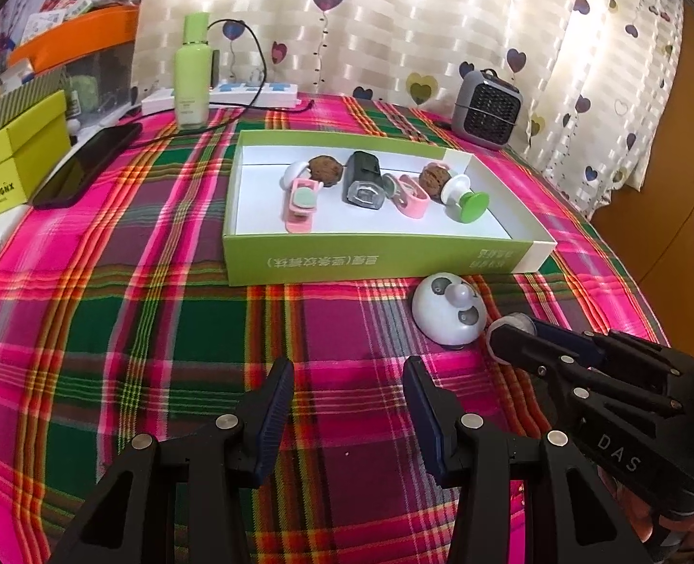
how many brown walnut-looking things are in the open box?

two of them

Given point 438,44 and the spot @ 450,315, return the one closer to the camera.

the spot @ 450,315

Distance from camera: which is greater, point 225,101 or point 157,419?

point 225,101

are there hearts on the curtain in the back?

yes, there are

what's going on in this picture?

black gripper jaws are over a colorful plaid tablecloth, with a green and white box of small items and a round white panda-like thing in front of it.

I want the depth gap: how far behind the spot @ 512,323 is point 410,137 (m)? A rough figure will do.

0.24 m

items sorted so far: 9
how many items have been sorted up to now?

9 items have been sorted so far.

